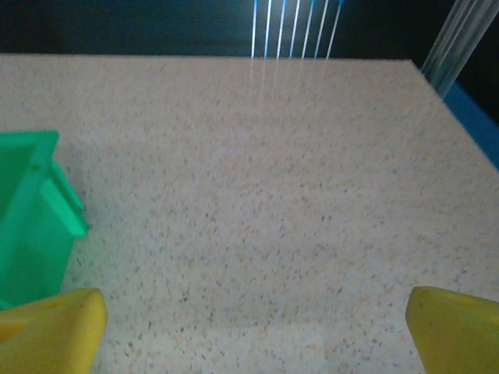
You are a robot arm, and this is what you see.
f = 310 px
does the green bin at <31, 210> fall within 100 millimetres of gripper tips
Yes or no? No.
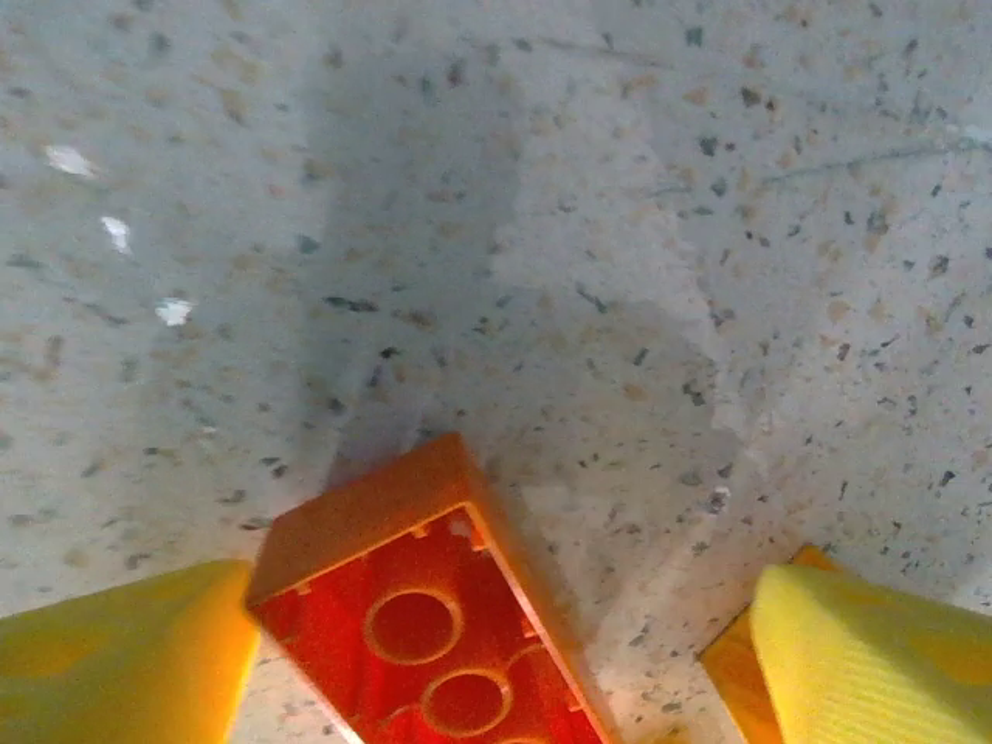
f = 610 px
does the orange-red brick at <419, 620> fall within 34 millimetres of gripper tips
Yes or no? Yes.
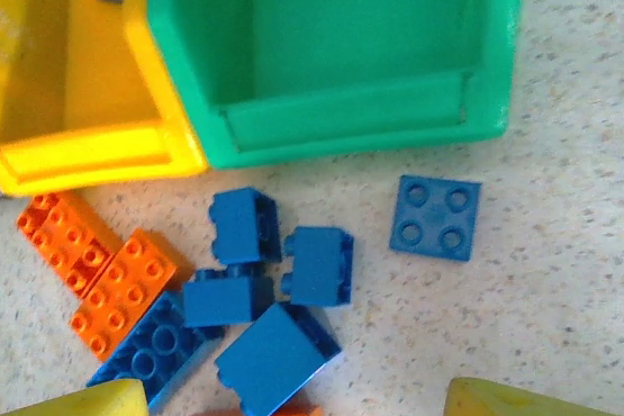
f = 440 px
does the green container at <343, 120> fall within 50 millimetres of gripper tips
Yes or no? No.
